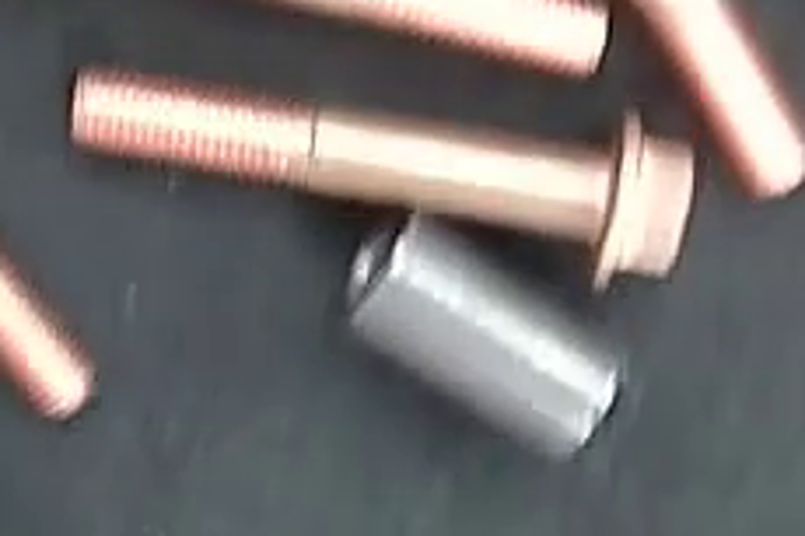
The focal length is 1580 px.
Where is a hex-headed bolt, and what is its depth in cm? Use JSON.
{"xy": [621, 197], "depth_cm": 19.0}
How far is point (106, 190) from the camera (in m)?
0.208
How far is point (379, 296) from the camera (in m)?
0.195
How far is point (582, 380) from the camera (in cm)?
19.9
